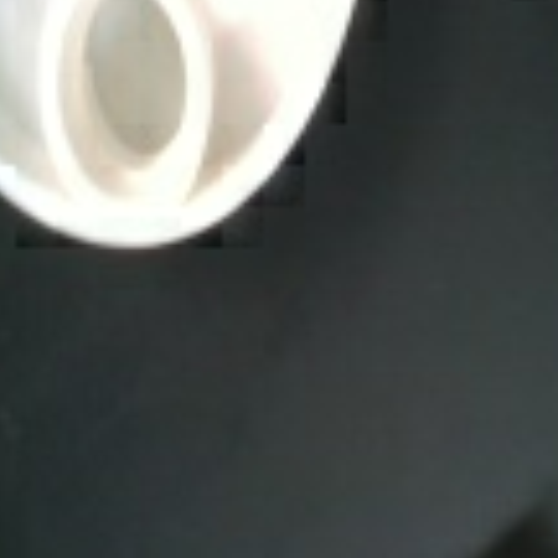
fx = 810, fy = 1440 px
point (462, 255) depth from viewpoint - 20.7 cm
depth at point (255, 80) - 18.9 cm
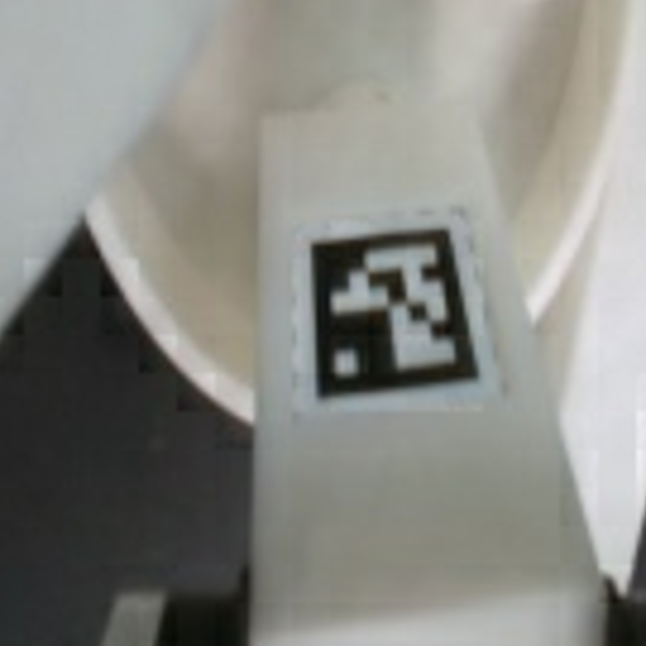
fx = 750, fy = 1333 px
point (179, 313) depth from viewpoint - 13.4 cm
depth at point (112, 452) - 16.9 cm
